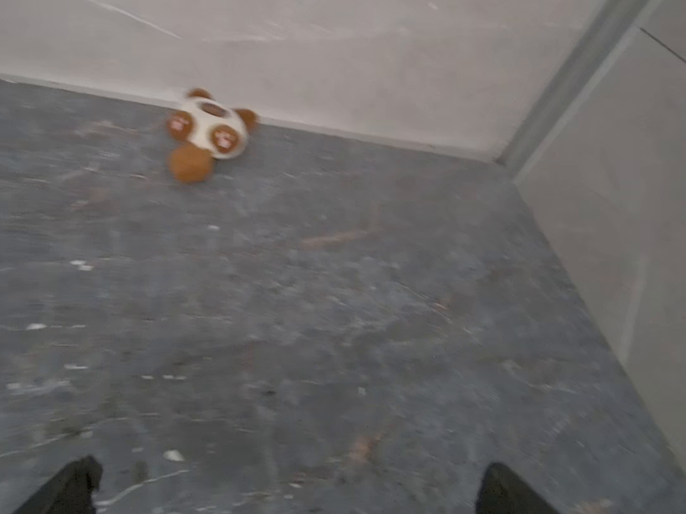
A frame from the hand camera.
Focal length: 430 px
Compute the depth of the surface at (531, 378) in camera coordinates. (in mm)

383 mm

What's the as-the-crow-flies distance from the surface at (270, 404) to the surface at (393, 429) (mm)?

88 mm

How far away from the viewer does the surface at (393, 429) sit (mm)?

311 mm

